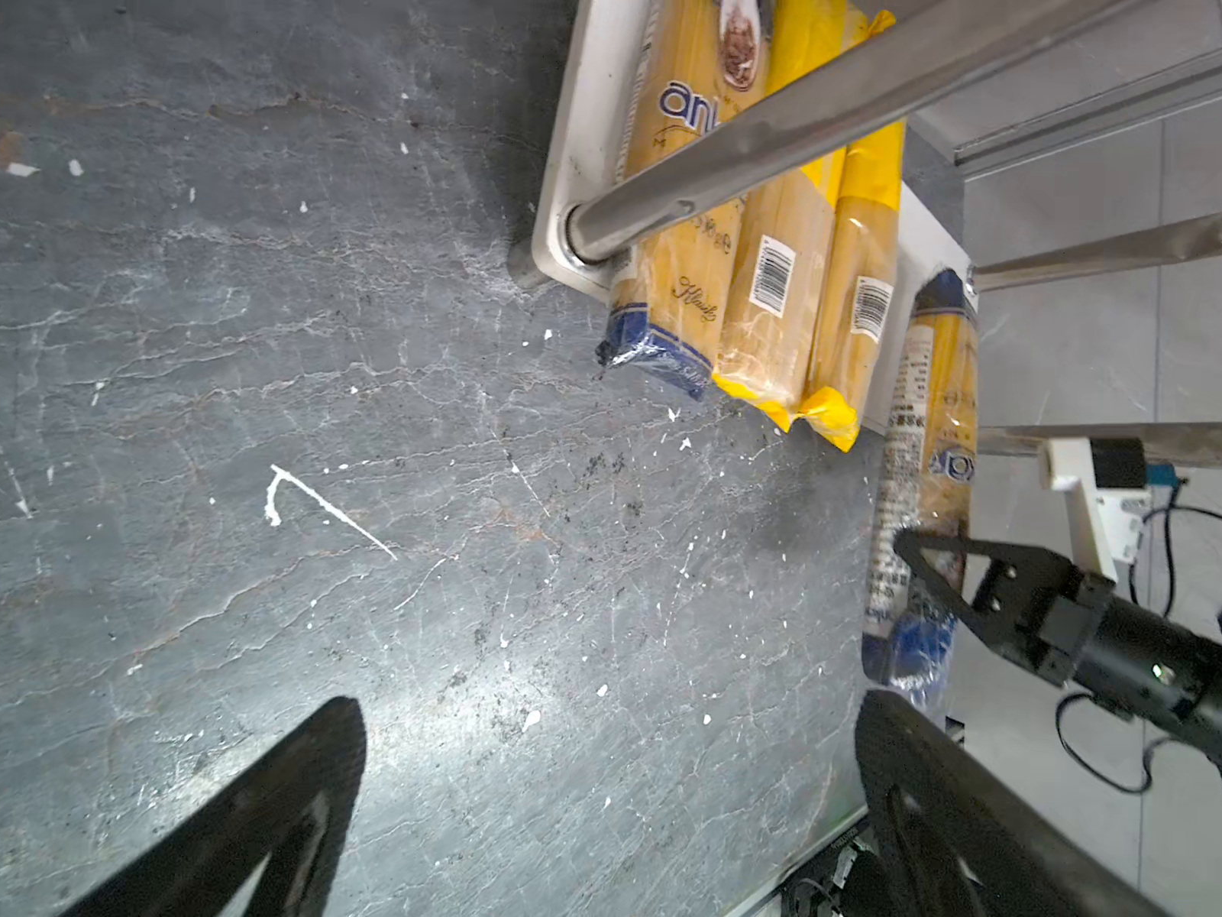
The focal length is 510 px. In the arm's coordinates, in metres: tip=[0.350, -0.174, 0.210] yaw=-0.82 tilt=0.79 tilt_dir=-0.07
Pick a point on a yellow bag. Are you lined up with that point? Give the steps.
Yellow bag: at (709, 40)
Going straight down, the gripper lands at: (369, 558)
Error right in the image: about 0.127 m
Error up in the image: about 0.237 m
Image right, in the arm's axes = (cos(yaw), sin(yaw)) = (cos(-0.82), sin(-0.82)) = (0.682, -0.731)
Image up, in the arm's axes = (-sin(yaw), cos(yaw)) = (0.731, 0.682)
Move = error right * image right + error up * image up = 0.127 * (0.682, -0.731) + 0.237 * (0.731, 0.682) = (0.260, 0.069) m
Target = tip + move = (0.350, -0.174) + (0.260, 0.069) = (0.610, -0.105) m
Length of the move = sqrt(0.260^2 + 0.069^2) = 0.269 m
Lined up (within 0.02 m)? 0.269 >= 0.02, so no
